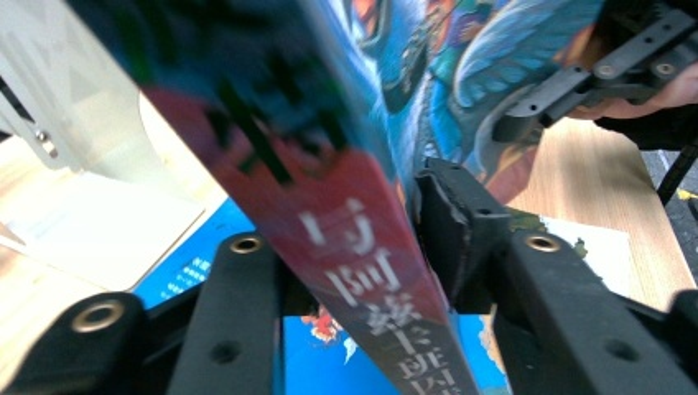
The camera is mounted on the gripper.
Less than 12cm between the lens and the spot at pixel 562,313? True or false?
=> True.
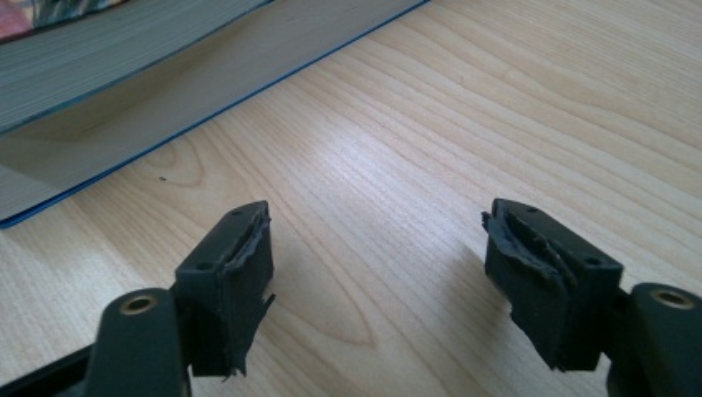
Less than 5cm between the lens and the spot at pixel 257,293? True or false?
=> False.
